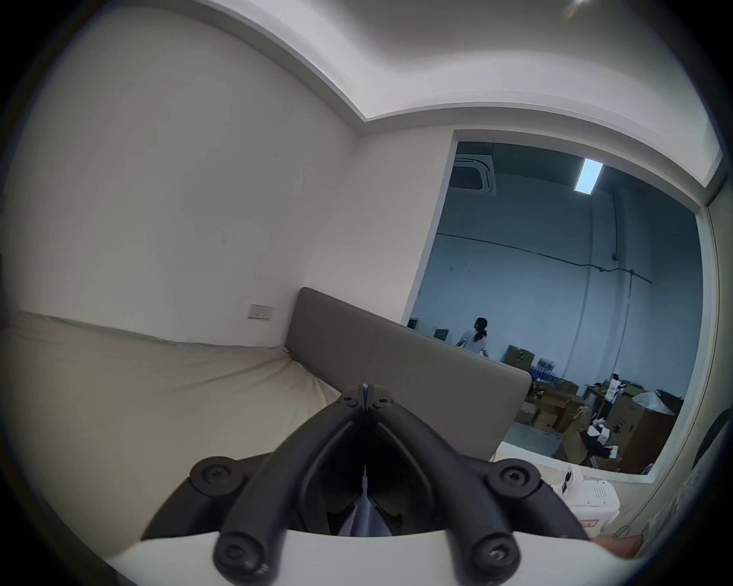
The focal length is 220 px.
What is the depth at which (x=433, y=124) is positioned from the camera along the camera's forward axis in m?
1.16

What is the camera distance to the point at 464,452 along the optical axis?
72.3 cm

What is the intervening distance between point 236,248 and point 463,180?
136.64 inches

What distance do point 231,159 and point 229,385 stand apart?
118.4 centimetres

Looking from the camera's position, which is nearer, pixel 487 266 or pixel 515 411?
pixel 515 411

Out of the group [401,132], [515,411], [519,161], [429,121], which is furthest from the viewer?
[519,161]

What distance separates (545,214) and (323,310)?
19.131 ft

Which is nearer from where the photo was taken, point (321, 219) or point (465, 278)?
point (321, 219)

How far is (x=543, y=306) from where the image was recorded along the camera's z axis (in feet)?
12.65

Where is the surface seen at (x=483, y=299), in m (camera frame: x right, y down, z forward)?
(2.765, 0.139, 4.668)

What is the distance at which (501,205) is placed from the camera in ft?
15.29

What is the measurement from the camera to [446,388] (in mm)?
840

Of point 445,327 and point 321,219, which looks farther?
point 445,327

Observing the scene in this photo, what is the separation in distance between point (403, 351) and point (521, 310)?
15.148 feet

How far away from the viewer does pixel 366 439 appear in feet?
0.28

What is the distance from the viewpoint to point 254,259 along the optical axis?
4.004ft

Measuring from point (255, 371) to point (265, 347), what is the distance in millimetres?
378

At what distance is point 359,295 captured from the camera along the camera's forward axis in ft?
4.22

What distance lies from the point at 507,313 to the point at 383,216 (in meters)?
4.45

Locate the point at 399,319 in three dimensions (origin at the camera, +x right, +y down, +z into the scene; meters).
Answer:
(0.171, 0.134, 1.115)

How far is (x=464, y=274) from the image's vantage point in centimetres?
501.4

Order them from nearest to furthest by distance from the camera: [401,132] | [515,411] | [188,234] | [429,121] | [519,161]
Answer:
[515,411] → [188,234] → [429,121] → [401,132] → [519,161]

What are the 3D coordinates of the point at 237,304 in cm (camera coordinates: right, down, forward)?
(-80.7, 6.8, 119.9)
